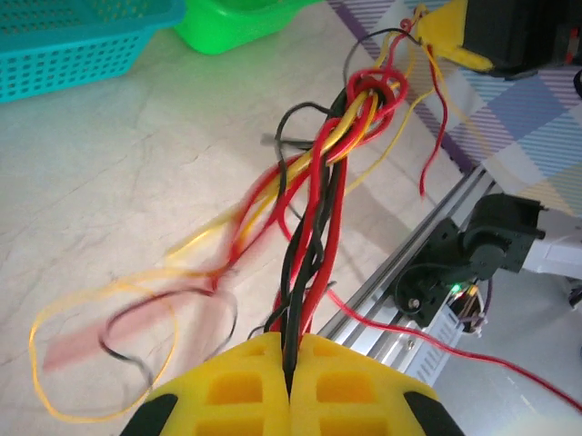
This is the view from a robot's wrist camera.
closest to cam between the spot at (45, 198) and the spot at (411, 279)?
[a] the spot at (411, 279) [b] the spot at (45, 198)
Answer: [b] the spot at (45, 198)
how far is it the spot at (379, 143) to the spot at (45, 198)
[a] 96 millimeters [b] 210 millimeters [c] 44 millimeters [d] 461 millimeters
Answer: [d] 461 millimeters
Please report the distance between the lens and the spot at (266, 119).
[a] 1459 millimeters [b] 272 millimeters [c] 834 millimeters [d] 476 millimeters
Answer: [d] 476 millimeters
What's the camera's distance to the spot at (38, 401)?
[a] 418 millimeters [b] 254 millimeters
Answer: [b] 254 millimeters
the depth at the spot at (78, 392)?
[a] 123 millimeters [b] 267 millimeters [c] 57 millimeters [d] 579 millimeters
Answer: [b] 267 millimeters
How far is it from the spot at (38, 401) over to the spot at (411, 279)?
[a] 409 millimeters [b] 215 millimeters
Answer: [a] 409 millimeters
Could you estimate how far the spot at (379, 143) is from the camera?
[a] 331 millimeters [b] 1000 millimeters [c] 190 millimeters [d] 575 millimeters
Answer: [d] 575 millimeters
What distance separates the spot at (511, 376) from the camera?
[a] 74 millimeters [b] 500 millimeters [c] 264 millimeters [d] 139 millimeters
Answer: [b] 500 millimeters
